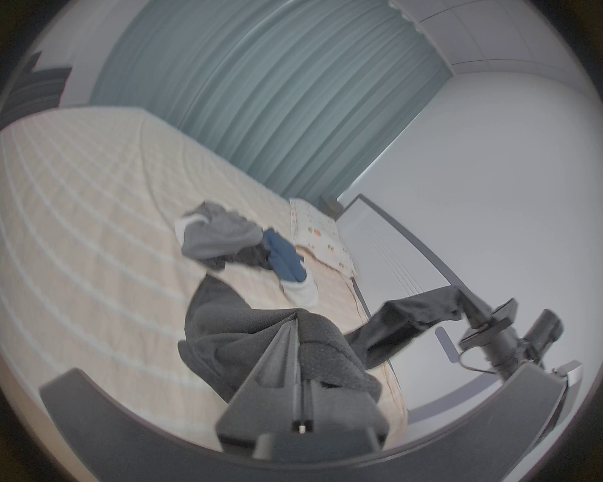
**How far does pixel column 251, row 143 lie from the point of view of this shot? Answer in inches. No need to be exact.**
51

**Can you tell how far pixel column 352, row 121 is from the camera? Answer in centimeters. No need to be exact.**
128

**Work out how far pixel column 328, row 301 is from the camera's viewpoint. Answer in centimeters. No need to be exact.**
64

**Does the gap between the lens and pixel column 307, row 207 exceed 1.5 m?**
no

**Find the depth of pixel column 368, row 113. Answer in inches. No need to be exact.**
49

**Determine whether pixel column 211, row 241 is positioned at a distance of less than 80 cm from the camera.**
yes

